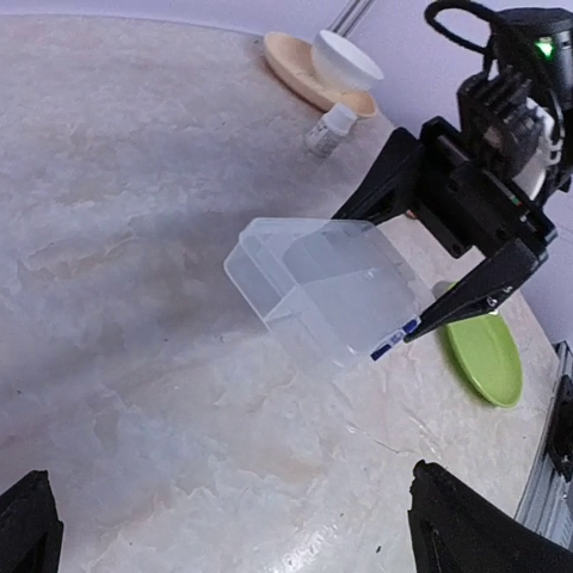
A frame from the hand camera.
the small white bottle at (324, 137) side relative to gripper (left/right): right
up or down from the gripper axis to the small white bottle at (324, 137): up
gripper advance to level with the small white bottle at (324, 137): 39.9 cm
